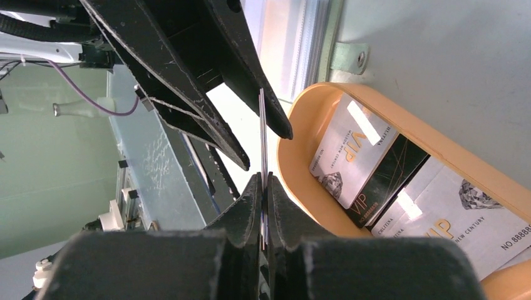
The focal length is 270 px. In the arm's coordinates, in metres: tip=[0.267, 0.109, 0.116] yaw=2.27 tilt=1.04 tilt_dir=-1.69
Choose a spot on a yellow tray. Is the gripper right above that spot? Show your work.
Yellow tray: at (508, 284)
Where the gripper would land: (357, 155)
Error right in the image ≈ 0.098 m
Error up in the image ≈ -0.058 m
Image right, in the arm's axes = (cos(yaw), sin(yaw)) = (cos(2.27), sin(2.27)) = (-0.644, 0.765)
Image up, in the arm's axes = (-sin(yaw), cos(yaw)) = (-0.765, -0.644)
Move = error right × image right + error up × image up = 0.098 × (-0.644, 0.765) + (-0.058) × (-0.765, -0.644) = (-0.019, 0.112) m
New position = tip + move = (0.267, 0.109) + (-0.019, 0.112) = (0.248, 0.221) m
Distance to move = √((-0.019)² + 0.112²) = 0.114 m
Lined up (within 0.02 m)? 0.114 ≥ 0.02, so no
